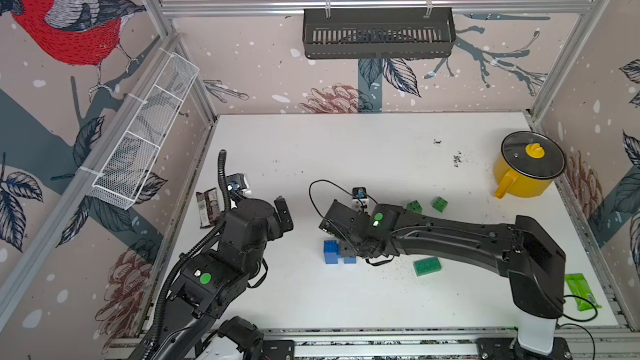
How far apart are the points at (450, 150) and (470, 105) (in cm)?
23.5
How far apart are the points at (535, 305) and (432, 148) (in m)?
0.705
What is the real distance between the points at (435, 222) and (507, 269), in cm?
12.3
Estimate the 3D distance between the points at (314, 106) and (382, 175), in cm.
37.9
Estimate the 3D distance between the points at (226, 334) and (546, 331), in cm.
57.1
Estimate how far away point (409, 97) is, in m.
1.228
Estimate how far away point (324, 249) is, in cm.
83.5
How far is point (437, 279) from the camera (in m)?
0.862
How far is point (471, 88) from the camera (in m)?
1.197
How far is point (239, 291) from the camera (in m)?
0.511
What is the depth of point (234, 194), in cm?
59.4
